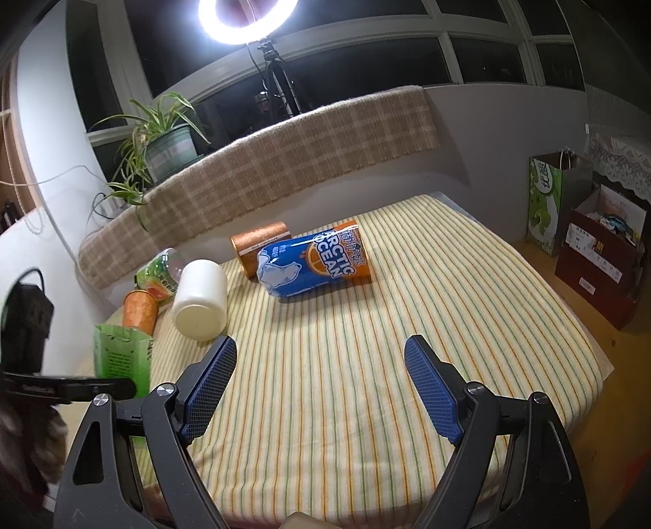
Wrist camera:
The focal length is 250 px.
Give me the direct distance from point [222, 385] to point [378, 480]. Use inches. Approximately 4.8 in.
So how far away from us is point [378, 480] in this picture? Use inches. Looks like 4.7 in.
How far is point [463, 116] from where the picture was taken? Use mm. Looks like 372 mm.
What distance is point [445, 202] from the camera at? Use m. Roughly 0.364 m from the viewpoint.
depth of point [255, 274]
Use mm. 382 mm.
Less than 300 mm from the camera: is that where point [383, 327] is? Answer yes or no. yes
